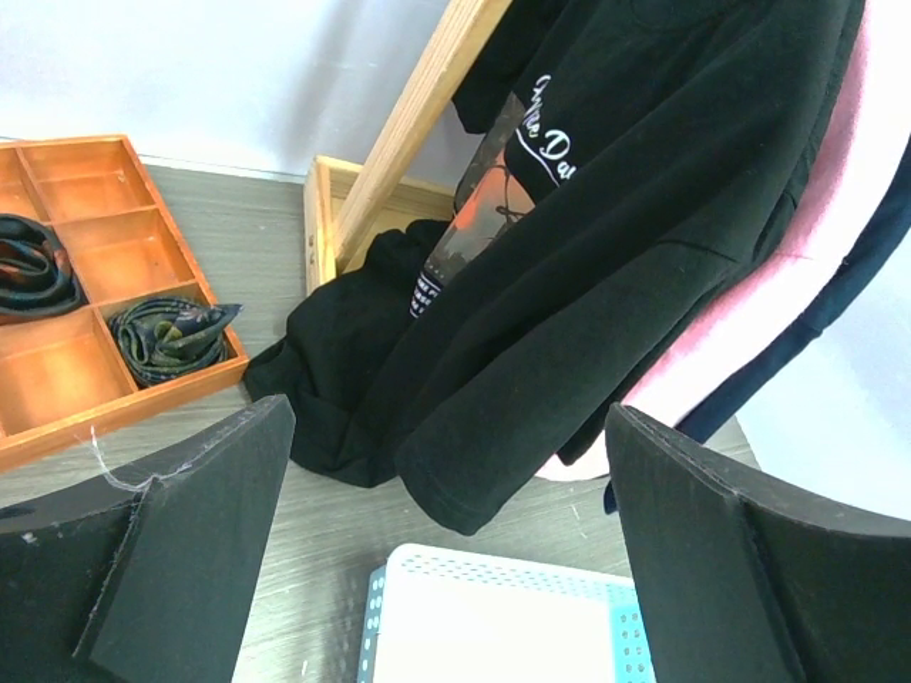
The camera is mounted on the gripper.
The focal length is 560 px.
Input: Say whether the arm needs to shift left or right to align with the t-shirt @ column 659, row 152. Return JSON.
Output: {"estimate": "right"}
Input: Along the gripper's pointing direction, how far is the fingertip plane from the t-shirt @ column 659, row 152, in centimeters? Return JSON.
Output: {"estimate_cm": 14.5}
